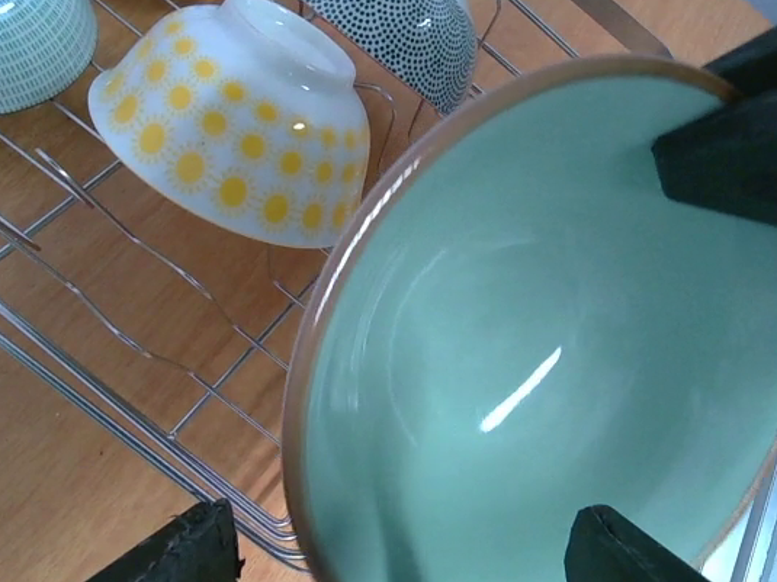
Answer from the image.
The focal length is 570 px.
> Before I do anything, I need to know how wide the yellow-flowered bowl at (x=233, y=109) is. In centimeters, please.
9.6 cm.
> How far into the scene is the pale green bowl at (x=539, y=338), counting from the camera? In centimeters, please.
14.6 cm.
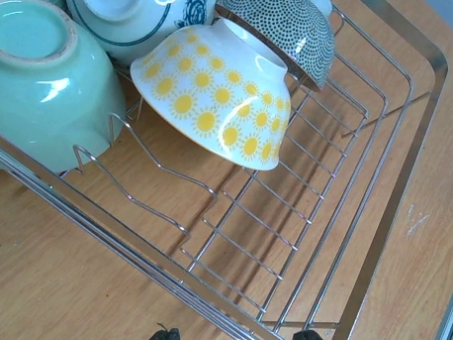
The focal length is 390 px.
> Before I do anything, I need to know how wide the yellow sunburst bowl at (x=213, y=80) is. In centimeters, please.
9.6 cm.
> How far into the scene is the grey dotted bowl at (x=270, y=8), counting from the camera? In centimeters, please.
27.8 cm.
